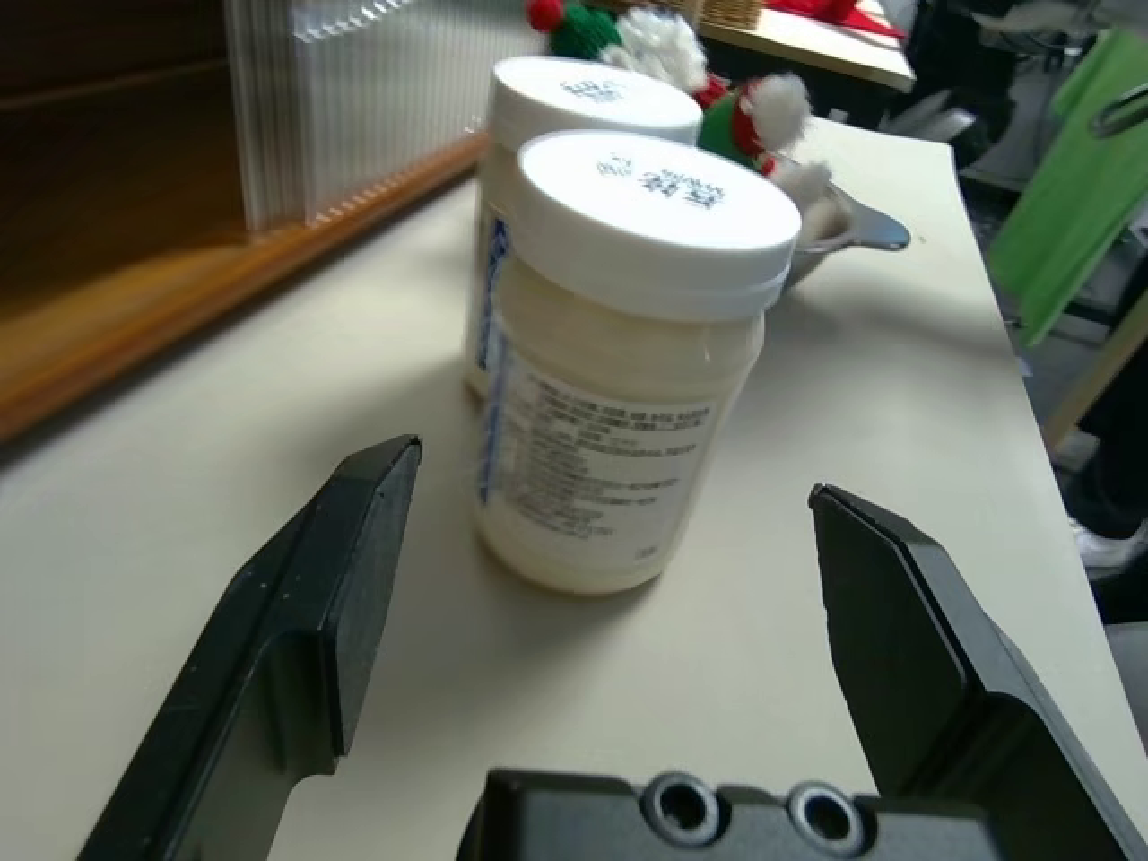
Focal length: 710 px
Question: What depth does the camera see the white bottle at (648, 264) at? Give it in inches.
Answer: Along the camera's viewing axis, the white bottle at (648, 264) is 5.3 inches out.

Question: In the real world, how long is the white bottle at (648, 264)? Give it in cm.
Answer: Based on the photo, the length of the white bottle at (648, 264) is estimated at 11.4 centimeters.

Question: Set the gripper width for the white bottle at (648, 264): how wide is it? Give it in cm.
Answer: The width across the white bottle at (648, 264) works out to 5.5 centimeters.

